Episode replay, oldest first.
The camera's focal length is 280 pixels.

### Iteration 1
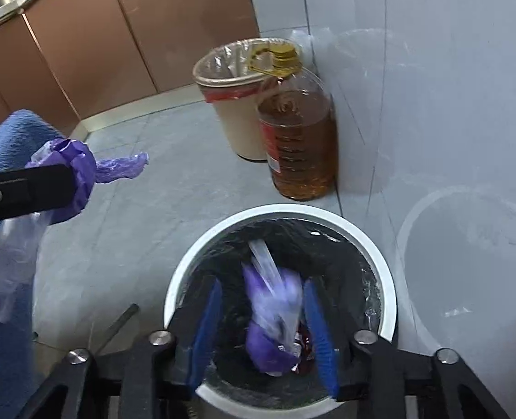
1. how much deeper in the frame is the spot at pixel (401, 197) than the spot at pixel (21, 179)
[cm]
about 15.7 centimeters
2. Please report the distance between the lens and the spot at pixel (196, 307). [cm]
about 9.2 centimeters
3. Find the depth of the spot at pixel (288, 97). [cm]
about 55.1 centimeters

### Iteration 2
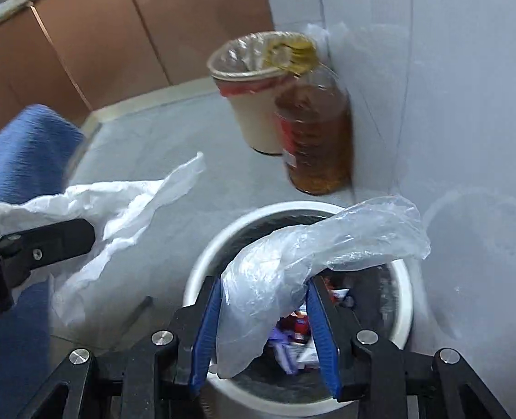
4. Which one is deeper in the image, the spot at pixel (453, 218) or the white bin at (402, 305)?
the white bin at (402, 305)
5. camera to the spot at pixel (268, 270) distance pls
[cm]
about 11.3 centimeters
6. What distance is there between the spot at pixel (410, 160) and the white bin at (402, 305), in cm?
about 14.7 centimeters
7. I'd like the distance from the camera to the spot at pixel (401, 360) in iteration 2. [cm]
about 6.2 centimeters
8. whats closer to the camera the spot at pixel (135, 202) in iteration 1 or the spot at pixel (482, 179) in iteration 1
the spot at pixel (482, 179) in iteration 1
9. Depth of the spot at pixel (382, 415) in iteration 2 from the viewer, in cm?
about 4.5 centimeters
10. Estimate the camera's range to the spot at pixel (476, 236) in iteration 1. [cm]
about 11.3 centimeters
